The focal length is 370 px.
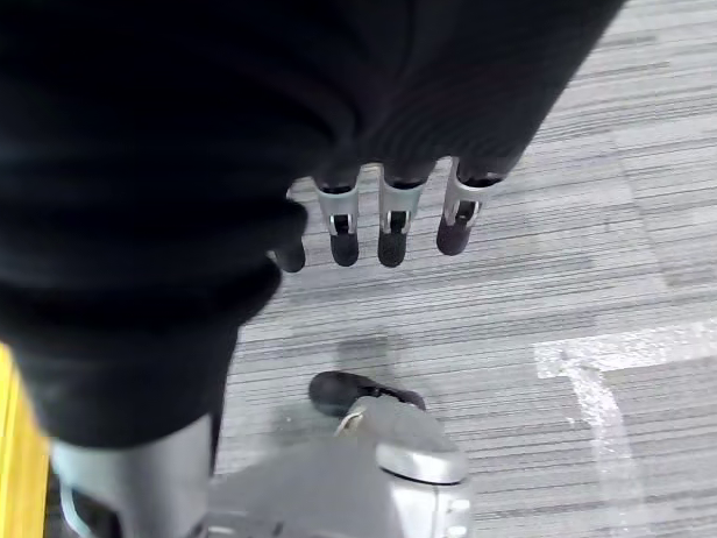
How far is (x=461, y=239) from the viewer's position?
0.671ft

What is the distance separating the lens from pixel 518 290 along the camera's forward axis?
0.569 metres

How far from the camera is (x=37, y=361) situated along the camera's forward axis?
50 millimetres

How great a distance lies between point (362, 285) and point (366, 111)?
51.5 cm

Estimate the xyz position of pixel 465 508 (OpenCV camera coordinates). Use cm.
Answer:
(6.5, 14.7, 22.3)

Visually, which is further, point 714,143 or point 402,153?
point 714,143

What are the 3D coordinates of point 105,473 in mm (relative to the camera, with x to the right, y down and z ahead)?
(-45, 36, 61)

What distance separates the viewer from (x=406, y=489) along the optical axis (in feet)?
0.708

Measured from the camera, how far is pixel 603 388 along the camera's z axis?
527 mm

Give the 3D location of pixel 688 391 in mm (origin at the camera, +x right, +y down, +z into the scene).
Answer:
(450, 168, 517)

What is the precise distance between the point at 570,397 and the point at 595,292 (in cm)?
15.7

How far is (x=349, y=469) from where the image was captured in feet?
0.622

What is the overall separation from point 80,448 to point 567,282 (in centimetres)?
62.1

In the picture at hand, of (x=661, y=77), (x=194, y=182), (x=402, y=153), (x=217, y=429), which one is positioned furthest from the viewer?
(x=661, y=77)

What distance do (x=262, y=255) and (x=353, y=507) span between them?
147 millimetres

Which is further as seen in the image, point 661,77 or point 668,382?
point 661,77

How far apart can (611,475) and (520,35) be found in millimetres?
619

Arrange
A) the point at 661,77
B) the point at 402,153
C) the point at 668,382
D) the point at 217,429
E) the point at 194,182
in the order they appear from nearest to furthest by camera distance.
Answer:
the point at 194,182, the point at 217,429, the point at 402,153, the point at 668,382, the point at 661,77

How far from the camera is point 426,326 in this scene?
0.565 meters

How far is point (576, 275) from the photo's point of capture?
56.8 centimetres

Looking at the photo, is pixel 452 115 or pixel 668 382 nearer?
pixel 452 115

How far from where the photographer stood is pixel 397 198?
0.165 metres

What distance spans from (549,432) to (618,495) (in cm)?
11.2
